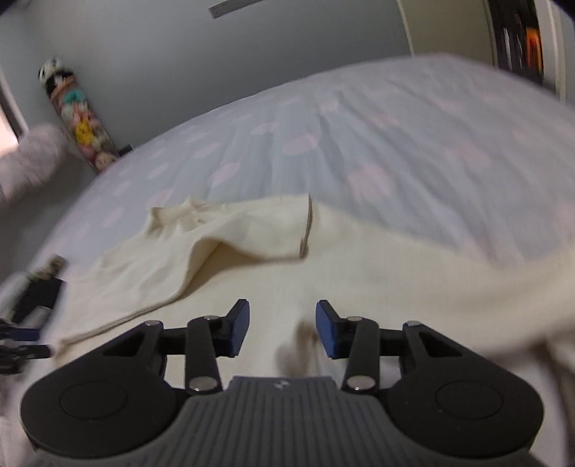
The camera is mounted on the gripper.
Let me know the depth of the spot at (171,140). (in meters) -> 0.841 m
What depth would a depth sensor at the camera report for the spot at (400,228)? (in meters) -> 0.245 m
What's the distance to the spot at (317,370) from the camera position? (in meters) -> 0.174 m
